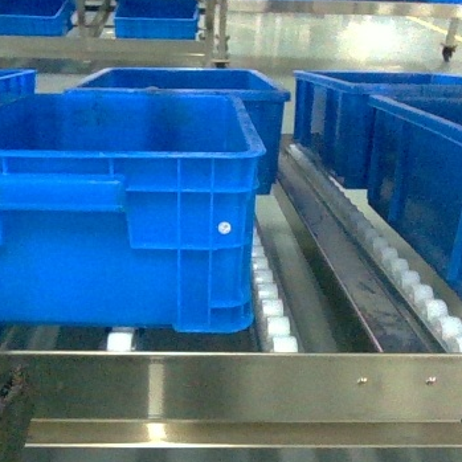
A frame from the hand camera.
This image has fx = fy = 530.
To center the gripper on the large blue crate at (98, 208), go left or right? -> left
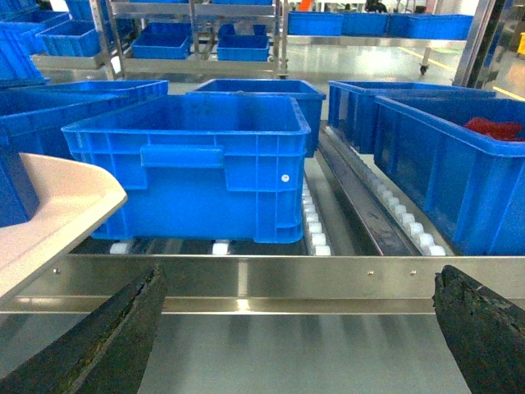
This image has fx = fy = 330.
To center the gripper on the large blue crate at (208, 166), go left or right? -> left
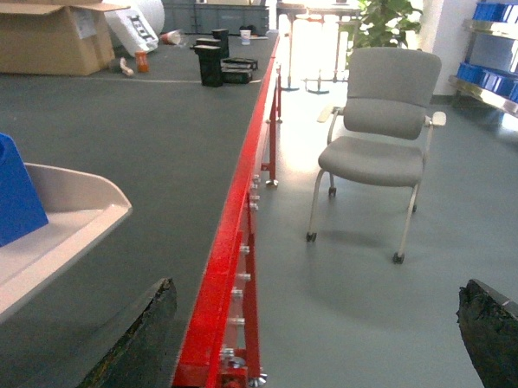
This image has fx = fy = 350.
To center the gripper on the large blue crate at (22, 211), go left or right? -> left
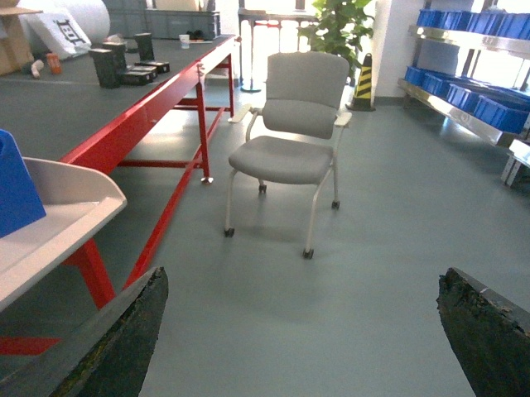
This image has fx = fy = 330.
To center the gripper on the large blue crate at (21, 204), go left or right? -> left
